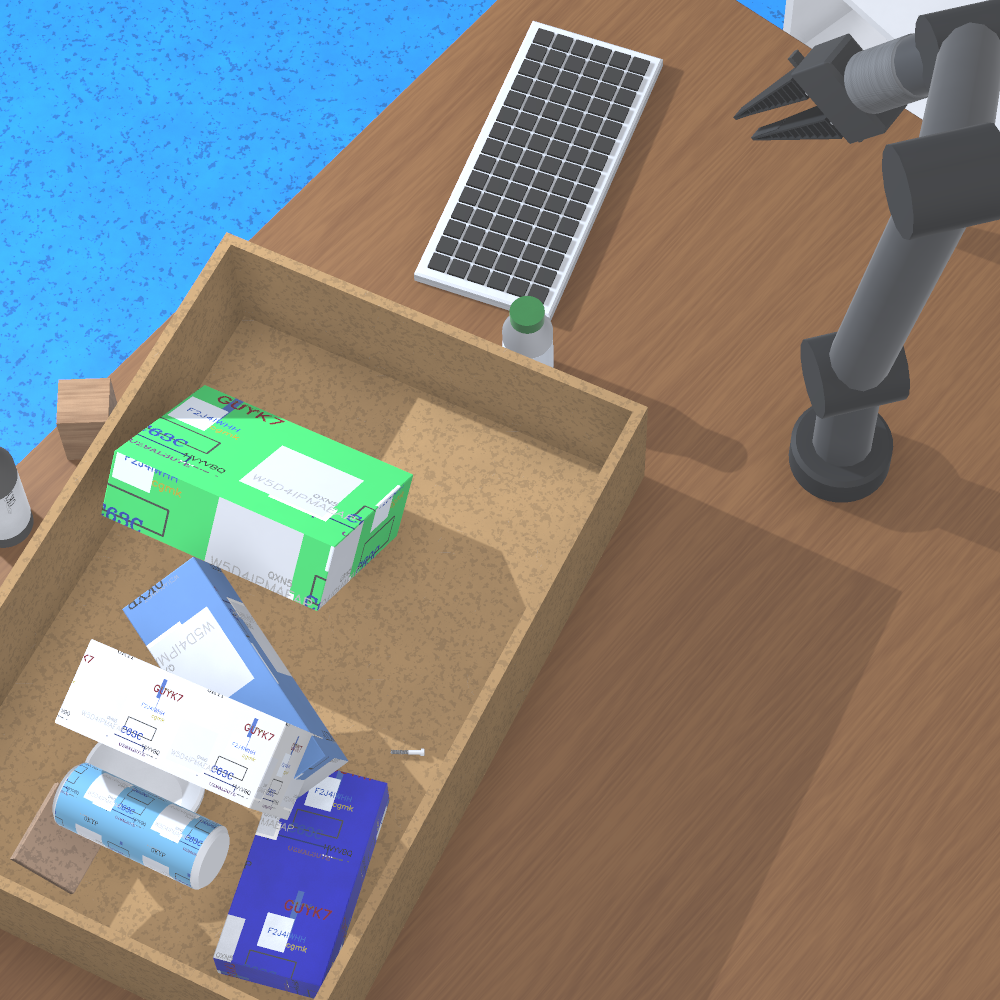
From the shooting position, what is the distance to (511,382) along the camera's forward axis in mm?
2467

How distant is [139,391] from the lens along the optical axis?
7.981ft

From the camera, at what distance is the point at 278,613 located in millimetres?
2459

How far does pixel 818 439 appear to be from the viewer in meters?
2.464

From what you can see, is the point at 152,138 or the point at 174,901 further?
the point at 152,138

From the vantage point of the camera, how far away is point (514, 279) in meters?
2.594

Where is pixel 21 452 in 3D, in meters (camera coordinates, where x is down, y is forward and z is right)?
(-0.059, 3.605, -0.594)

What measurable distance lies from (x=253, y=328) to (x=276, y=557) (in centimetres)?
31.7

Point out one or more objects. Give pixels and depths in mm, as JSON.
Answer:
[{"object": "can", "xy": [141, 825], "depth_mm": 2230}]

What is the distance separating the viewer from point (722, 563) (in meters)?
2.477

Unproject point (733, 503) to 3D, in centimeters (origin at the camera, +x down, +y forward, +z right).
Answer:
(0.3, 250.3, 20.1)

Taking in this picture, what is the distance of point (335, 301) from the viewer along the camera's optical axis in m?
2.493

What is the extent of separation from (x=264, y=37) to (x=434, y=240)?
4.460 feet

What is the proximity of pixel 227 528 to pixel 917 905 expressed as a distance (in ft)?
2.077

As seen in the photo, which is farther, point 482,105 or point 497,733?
point 482,105

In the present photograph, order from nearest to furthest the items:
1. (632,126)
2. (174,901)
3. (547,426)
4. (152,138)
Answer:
(174,901)
(547,426)
(632,126)
(152,138)

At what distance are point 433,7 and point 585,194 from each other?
1347 mm

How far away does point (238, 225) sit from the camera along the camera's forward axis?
12.325 feet
